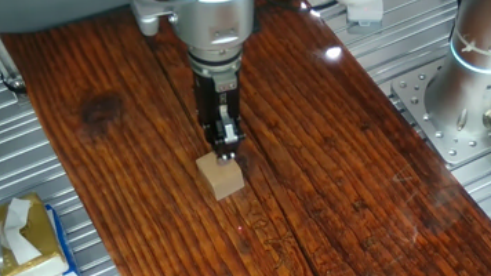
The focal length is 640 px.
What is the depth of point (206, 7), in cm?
70.0
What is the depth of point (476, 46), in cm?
104.0
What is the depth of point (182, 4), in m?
0.71
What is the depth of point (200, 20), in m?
0.71
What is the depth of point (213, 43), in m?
0.74
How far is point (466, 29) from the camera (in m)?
1.03
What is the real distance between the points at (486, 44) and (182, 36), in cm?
51.6
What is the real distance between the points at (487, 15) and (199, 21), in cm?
48.5
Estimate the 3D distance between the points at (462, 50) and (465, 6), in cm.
7.5
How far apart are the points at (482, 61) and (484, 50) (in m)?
0.03
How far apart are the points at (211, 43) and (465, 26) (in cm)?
47.7
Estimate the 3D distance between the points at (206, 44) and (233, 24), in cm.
4.2
